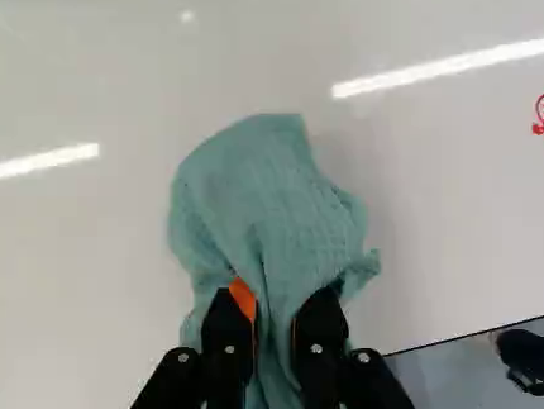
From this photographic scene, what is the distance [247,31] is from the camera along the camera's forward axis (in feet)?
0.973

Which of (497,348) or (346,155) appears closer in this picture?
(346,155)

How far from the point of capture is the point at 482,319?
0.258m

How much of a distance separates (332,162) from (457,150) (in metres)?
0.113

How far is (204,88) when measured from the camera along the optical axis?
291mm

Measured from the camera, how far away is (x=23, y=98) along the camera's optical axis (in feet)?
0.970

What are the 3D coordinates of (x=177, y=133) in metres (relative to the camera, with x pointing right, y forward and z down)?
(-0.088, 0.287, -0.065)

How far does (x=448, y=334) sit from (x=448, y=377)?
3.108 ft

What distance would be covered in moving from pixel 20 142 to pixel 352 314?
1.149ft

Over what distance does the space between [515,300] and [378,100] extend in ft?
0.706

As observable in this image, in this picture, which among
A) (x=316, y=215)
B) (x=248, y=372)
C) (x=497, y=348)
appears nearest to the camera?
(x=248, y=372)

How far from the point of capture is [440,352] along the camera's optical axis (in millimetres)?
973

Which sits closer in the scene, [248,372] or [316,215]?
[248,372]

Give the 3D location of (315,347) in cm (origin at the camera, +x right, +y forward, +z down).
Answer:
(1.7, 11.7, 5.8)

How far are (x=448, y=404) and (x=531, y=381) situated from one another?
0.265 m

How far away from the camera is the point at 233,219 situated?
0.143 meters

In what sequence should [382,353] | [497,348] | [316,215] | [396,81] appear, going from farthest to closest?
[497,348] → [396,81] → [382,353] → [316,215]

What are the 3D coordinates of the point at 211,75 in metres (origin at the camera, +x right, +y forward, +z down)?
(-0.057, 0.292, -0.120)

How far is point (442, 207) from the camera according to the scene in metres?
0.271

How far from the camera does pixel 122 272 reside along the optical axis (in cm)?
27.1

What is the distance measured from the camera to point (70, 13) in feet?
0.999

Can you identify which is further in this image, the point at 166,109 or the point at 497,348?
the point at 497,348

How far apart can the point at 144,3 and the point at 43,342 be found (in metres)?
0.334
